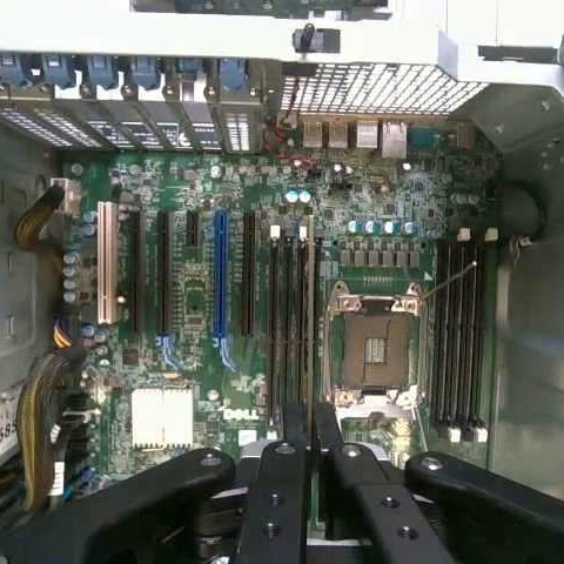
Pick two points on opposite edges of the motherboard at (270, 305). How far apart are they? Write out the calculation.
Actual span ≈ 31.9 cm
Edge pixels: (63, 315), (491, 295)
Span in the image = √((491 − 63)² + (315 − 295)²) = 428 px
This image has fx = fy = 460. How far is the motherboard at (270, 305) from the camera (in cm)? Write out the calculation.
Depth = focal length × actual span ÷ span in the image = 460 × 31.9 ÷ 428 = 34.3 cm
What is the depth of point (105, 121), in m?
0.27
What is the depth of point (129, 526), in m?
0.09
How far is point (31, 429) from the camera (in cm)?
26.2
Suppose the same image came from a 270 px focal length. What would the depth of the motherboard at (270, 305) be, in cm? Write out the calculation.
Depth = focal length × actual span ÷ span in the image = 270 × 31.9 ÷ 428 = 20.1 cm
